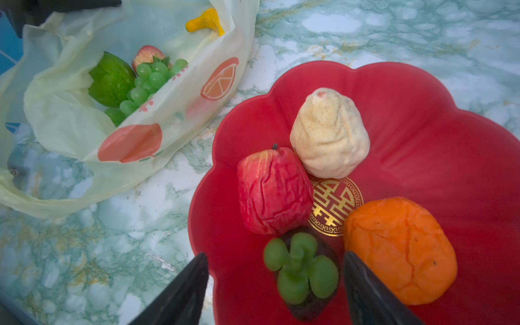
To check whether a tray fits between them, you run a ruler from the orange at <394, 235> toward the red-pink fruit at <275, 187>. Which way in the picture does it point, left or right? left
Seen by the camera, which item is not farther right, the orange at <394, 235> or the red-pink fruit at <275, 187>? the red-pink fruit
